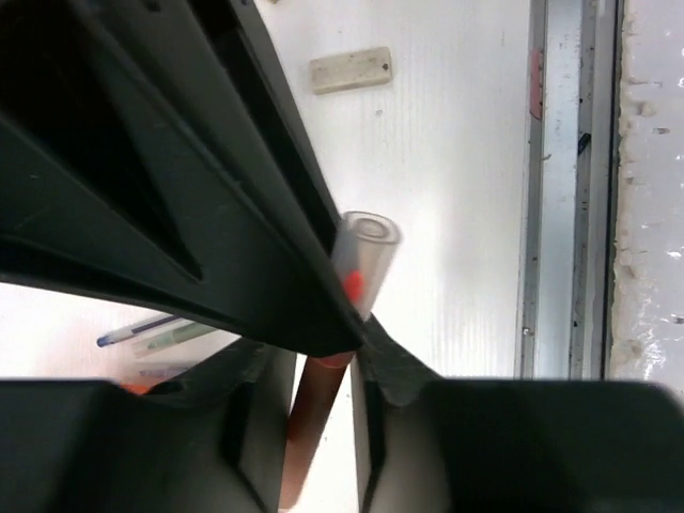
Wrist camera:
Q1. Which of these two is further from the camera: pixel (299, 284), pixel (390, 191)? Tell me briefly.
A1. Pixel (390, 191) is farther.

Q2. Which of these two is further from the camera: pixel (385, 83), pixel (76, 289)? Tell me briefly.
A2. Pixel (385, 83) is farther.

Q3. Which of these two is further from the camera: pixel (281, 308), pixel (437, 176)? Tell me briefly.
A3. Pixel (437, 176) is farther.

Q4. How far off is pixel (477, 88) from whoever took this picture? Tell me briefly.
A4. Estimated at 0.261 m.

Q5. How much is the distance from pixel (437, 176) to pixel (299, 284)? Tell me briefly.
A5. Just about 0.213 m.

